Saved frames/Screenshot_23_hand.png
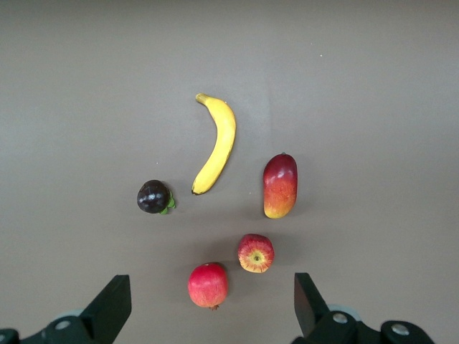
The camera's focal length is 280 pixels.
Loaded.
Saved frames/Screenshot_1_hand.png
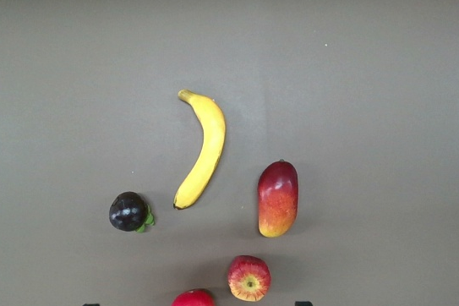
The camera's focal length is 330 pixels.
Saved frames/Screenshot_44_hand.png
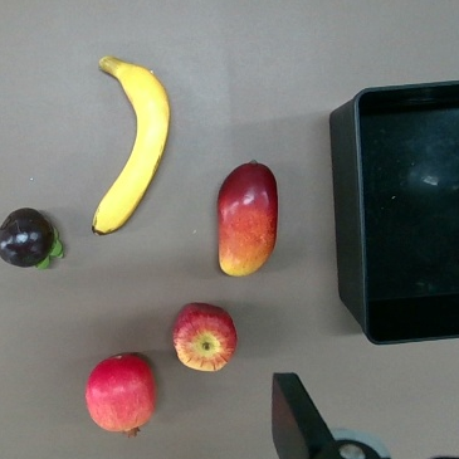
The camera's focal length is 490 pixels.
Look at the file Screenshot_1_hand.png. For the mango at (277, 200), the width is 2.4 inches.
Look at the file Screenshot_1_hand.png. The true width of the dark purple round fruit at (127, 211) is 2.3 inches.
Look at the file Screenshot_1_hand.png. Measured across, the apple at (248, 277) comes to 2.6 inches.
